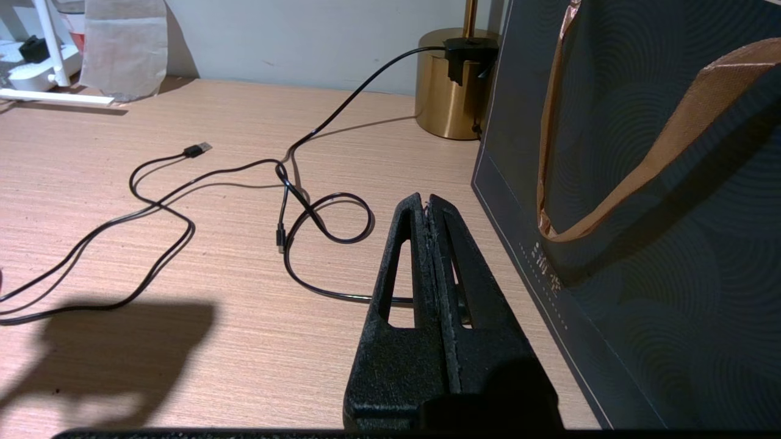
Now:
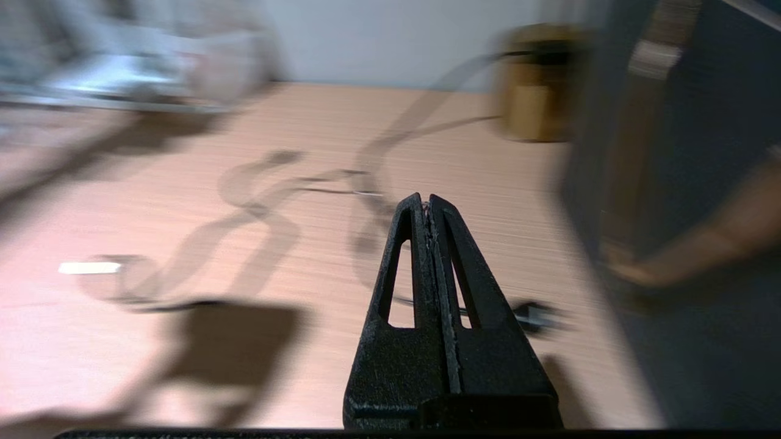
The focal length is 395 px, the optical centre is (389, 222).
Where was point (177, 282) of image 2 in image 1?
[61, 284]
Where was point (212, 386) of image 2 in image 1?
[96, 400]
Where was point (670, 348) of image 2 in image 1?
[583, 319]
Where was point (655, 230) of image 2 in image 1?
[565, 204]
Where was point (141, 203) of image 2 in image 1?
[17, 199]
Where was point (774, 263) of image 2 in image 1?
[665, 217]
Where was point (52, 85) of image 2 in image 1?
out of view
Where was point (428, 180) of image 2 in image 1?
[355, 175]
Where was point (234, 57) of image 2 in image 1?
[142, 46]
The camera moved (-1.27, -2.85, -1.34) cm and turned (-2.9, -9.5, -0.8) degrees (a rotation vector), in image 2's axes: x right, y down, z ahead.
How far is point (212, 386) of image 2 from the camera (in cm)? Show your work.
Same point in image 1: (96, 400)
Lens distortion: small
Without the rotation = (96, 400) rotated by (2.9, 9.5, 0.8) degrees = (190, 357)
Parallax in y = 357 − 386 = -29 px
Pixels from centre = 357 − 222 = 135 px
Depth = (focal length × move down − pixels from centre × move ahead) ÷ parallax = (395 × (-2.85) − 135 × (-1.34)) ÷ (-29) = (-1125.75 − (-180.9)) ÷ (-29) = -944.85 ÷ (-29) = 32.6 cm
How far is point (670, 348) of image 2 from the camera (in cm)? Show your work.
Same point in image 1: (583, 319)
Lens distortion: small
Without the rotation = (583, 319) rotated by (2.9, 9.5, 0.8) degrees = (668, 310)
Parallax in y = 310 − 348 = -38 px
Pixels from centre = 310 − 222 = 88 px
Depth = (focal length × move down − pixels from centre × move ahead) ÷ parallax = (395 × (-2.85) − 88 × (-1.34)) ÷ (-38) = (-1125.75 − (-117.92)) ÷ (-38) = -1007.83 ÷ (-38) = 26.5 cm
